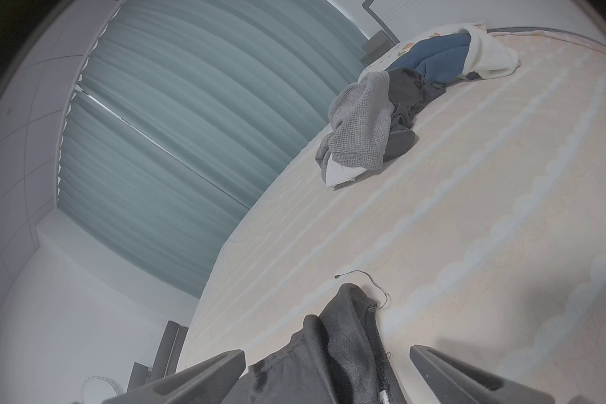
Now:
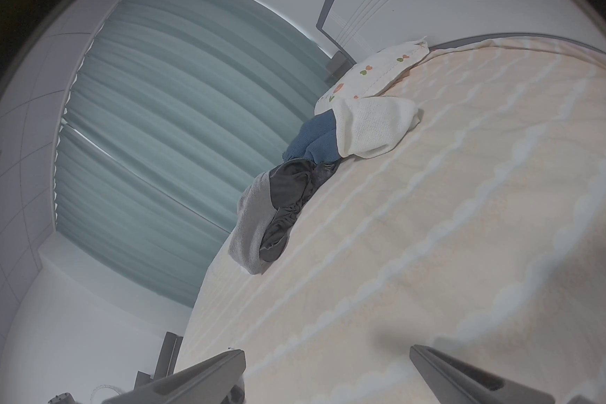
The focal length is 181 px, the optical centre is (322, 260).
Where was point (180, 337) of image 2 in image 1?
[183, 327]
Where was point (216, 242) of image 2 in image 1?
[232, 220]
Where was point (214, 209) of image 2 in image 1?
[233, 183]
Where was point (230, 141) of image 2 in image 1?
[259, 109]
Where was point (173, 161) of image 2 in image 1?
[193, 129]
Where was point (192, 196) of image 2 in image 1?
[209, 168]
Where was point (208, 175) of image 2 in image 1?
[230, 145]
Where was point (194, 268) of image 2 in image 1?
[204, 251]
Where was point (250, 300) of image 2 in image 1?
[366, 204]
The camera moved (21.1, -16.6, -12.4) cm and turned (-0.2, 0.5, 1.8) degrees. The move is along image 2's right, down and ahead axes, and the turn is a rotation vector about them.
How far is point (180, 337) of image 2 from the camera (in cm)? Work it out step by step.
In image 1: (183, 327)
Lens distortion: too large to triangulate
Estimated depth ≈ 200.6 cm
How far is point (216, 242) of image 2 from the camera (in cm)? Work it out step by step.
In image 1: (232, 220)
Lens distortion: too large to triangulate
Estimated depth ≈ 175.3 cm
